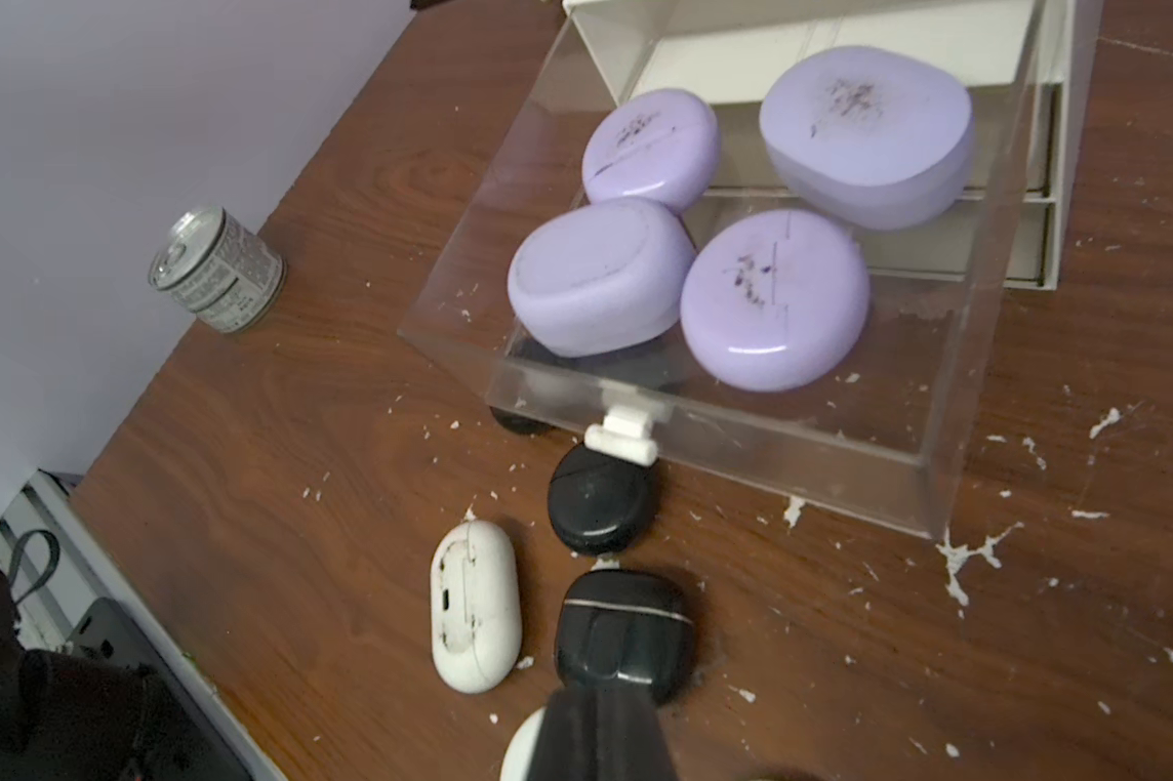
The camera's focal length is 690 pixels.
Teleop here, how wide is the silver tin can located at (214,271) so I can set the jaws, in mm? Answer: approximately 102 millimetres
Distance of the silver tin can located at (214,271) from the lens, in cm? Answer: approximately 52.8 centimetres
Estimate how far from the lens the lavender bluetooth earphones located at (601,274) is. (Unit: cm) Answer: approximately 21.0 centimetres
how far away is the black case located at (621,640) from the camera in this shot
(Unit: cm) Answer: approximately 25.9 centimetres
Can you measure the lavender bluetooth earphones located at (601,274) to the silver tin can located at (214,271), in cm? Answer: approximately 42.6 centimetres
